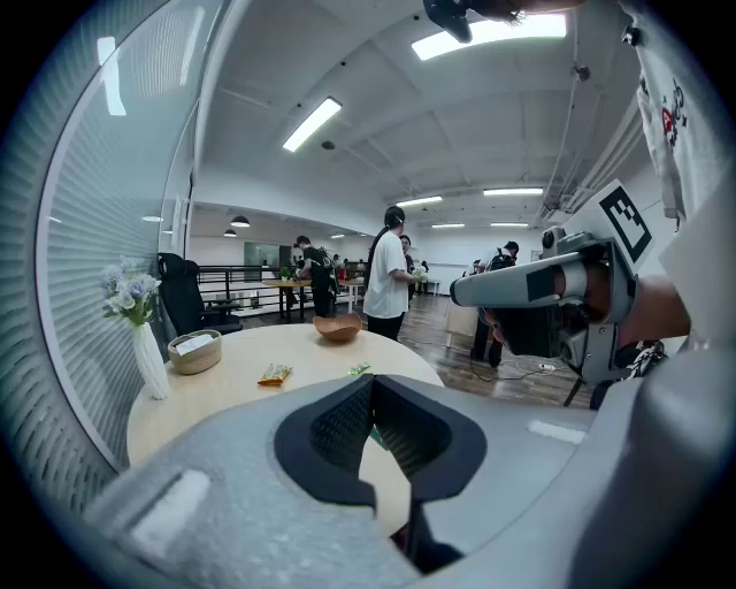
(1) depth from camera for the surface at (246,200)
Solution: I'd estimate 101.3 in.
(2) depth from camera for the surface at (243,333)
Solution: I'd estimate 30.1 in.
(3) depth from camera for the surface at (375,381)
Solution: I'd estimate 3.9 in.
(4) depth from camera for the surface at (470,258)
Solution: I'd estimate 218.9 in.
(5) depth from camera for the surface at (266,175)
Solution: I'd estimate 104.7 in.
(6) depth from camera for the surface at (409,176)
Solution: I'd estimate 151.2 in.
